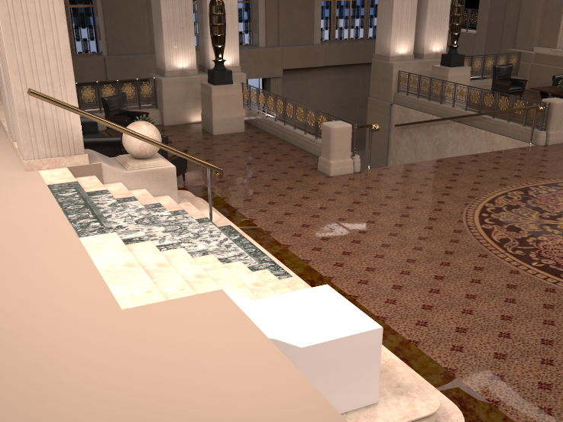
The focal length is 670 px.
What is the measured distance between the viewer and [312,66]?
23759mm

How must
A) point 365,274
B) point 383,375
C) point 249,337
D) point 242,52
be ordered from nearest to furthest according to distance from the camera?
point 249,337 < point 383,375 < point 365,274 < point 242,52

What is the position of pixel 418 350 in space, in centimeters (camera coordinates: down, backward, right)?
(127, -603, 125)

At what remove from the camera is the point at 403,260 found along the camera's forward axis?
8.02 m

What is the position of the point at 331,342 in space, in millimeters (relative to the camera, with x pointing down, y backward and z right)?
(914, -4628, 348)

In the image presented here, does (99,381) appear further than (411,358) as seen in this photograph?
No

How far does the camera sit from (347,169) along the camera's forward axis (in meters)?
11.5

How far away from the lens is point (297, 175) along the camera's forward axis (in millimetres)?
11474

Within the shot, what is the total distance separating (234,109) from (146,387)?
11.0 meters

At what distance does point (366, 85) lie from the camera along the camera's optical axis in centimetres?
2569

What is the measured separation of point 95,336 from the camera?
438 centimetres

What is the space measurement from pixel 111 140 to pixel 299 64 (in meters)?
13.4

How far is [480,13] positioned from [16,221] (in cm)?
1827

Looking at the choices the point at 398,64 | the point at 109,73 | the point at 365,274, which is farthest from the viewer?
the point at 109,73

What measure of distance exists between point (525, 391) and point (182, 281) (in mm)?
2979

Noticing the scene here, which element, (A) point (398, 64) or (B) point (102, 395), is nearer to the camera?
(B) point (102, 395)

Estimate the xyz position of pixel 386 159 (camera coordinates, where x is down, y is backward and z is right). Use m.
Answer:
(-1.31, -17.99, 2.74)

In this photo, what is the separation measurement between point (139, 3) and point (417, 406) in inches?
729

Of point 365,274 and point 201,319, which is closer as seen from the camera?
point 201,319

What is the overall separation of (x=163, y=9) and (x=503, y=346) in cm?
1114

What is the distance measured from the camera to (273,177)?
11.3 m

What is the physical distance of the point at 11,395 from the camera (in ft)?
12.2

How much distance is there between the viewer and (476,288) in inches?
287
